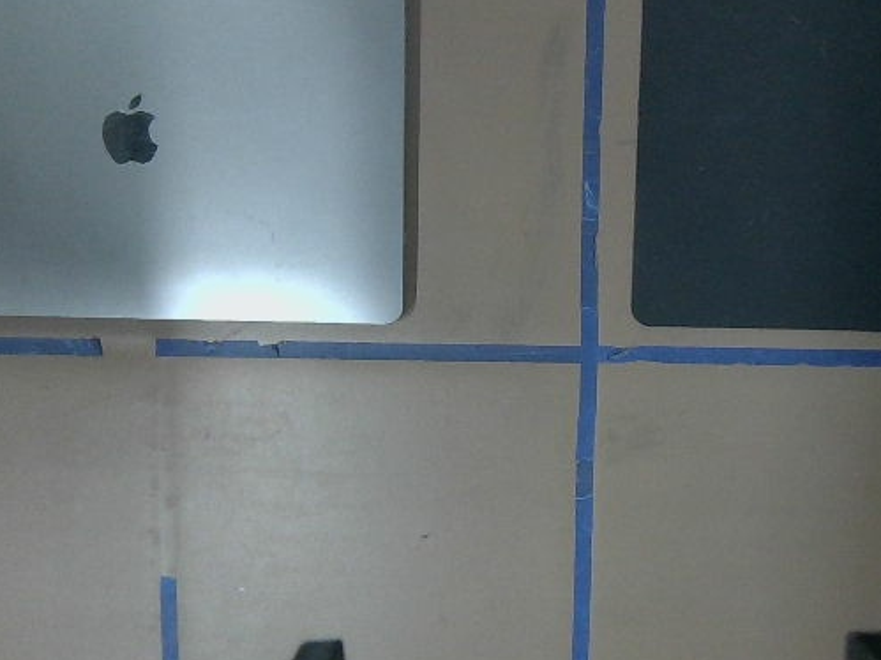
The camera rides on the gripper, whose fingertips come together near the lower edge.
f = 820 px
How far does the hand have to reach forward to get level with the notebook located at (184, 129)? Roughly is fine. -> 0.31 meters
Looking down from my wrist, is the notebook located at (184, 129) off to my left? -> yep
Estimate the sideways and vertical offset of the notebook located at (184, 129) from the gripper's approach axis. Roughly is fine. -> left: 0.20 meters, then up: 0.15 meters
